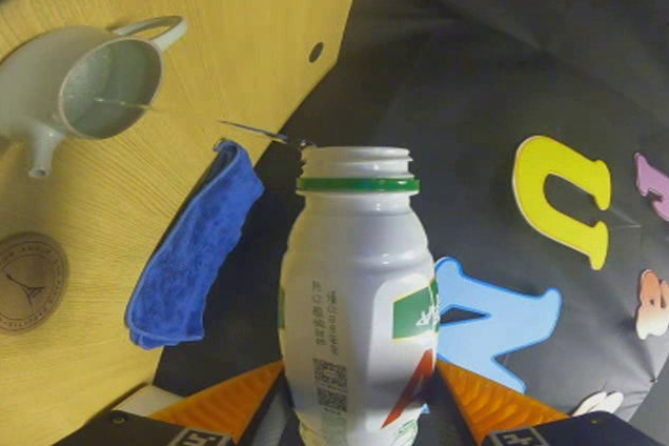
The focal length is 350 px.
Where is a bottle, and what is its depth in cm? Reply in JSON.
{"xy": [357, 268], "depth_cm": 9.6}
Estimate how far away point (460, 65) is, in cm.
55.2
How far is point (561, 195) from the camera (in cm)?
56.2
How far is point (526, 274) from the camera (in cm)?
56.6
